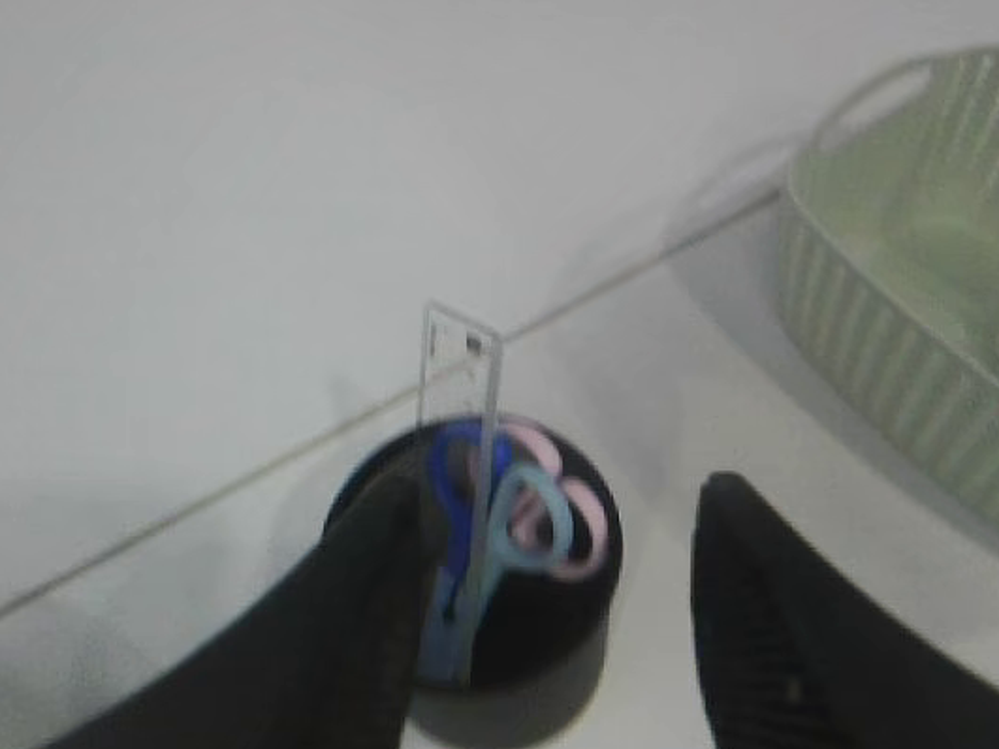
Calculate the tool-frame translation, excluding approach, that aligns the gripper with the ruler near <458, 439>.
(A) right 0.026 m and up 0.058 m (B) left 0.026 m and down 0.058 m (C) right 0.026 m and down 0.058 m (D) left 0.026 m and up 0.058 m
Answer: B
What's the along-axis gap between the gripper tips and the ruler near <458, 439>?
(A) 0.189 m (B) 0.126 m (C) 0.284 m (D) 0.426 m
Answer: B
